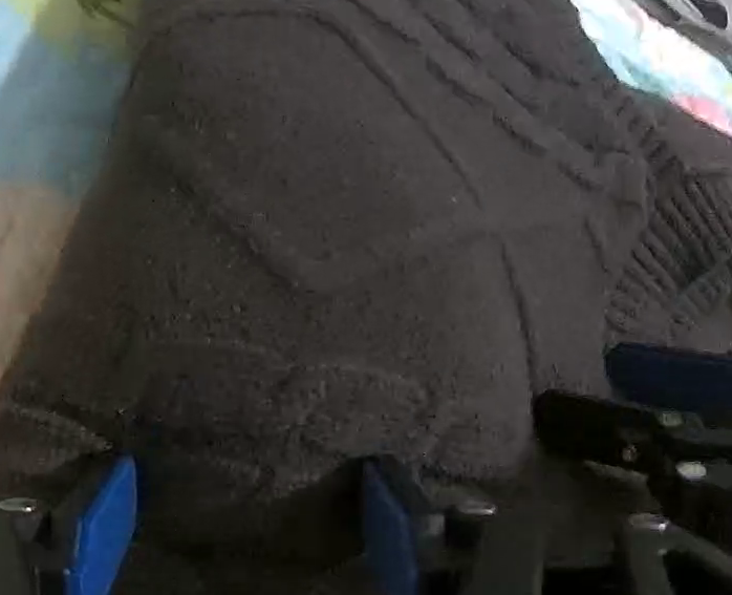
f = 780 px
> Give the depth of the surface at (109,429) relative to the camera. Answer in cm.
It's 13.7 cm away.
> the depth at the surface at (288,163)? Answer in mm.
The camera is 173 mm from the surface at (288,163).
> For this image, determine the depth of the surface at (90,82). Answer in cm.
Looks like 22.3 cm.
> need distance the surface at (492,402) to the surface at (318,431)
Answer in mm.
About 52 mm apart.
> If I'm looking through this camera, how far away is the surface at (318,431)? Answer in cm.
14.9 cm.
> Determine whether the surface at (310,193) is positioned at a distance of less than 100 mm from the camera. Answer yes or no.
no
